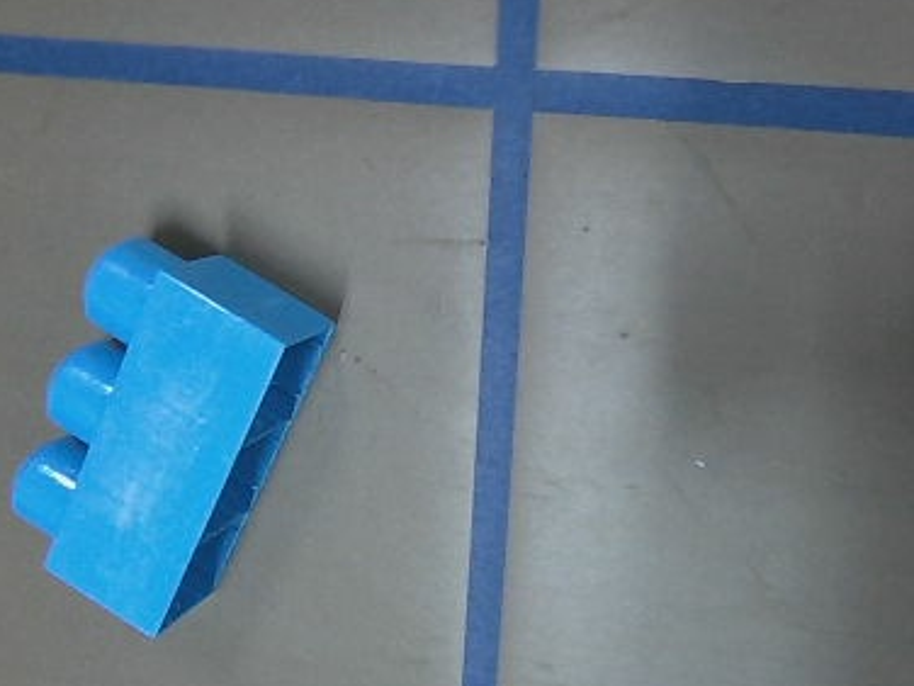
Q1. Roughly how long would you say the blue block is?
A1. roughly 98 millimetres

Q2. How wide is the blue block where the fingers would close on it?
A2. roughly 61 millimetres

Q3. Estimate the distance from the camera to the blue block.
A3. roughly 285 millimetres

